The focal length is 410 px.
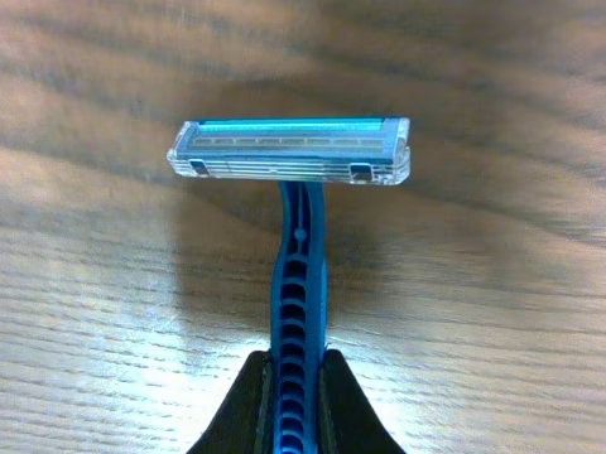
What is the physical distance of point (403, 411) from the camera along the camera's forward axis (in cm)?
11.3

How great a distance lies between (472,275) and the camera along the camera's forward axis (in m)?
0.107

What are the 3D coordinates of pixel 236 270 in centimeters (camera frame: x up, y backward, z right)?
(-1.1, -10.5, -1.7)

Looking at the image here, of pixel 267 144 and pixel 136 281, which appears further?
pixel 136 281

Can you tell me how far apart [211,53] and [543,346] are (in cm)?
11.4

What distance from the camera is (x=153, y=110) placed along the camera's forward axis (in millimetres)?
97

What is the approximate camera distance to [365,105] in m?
0.099

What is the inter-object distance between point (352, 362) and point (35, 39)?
11.2 centimetres

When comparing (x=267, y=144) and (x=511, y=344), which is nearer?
(x=267, y=144)

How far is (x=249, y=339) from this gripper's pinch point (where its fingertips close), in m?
0.016

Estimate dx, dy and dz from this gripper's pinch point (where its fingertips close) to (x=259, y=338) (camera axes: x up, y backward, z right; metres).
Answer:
(0.004, -0.013, -0.007)

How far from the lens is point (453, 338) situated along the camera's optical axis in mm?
110

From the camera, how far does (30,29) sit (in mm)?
93

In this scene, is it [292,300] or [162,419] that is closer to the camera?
[292,300]

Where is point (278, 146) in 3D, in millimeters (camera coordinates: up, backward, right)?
(16, -82, -5)

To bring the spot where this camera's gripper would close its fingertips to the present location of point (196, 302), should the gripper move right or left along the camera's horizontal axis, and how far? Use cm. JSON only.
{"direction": "left", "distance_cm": 2.3}

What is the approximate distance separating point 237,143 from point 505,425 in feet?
0.345

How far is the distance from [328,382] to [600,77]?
96 mm

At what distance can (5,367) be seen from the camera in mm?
107

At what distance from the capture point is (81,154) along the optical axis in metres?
0.098

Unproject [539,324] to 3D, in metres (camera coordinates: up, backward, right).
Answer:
(-0.026, -0.110, 0.062)

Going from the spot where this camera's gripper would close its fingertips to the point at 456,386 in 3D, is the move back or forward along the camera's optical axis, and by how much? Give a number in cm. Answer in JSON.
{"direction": "forward", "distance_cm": 1.8}

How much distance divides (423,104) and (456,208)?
2.7 cm

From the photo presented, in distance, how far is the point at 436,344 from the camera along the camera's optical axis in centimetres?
11.0

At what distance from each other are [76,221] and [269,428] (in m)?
0.069
